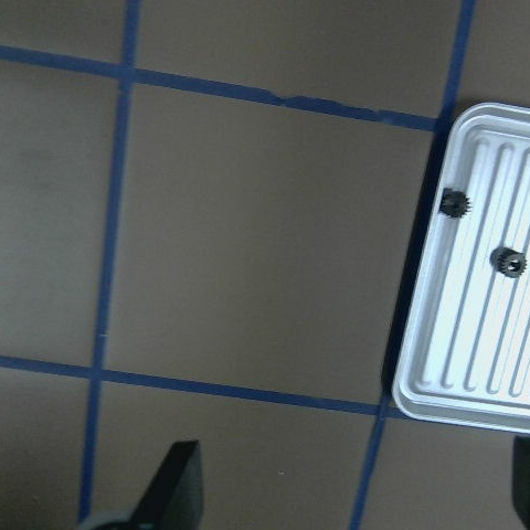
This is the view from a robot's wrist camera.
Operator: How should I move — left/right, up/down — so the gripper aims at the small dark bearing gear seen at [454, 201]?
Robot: 9.3 cm to the right and 8.0 cm up.
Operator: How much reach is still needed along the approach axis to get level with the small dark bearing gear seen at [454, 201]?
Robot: 24.3 cm in the pointing direction.
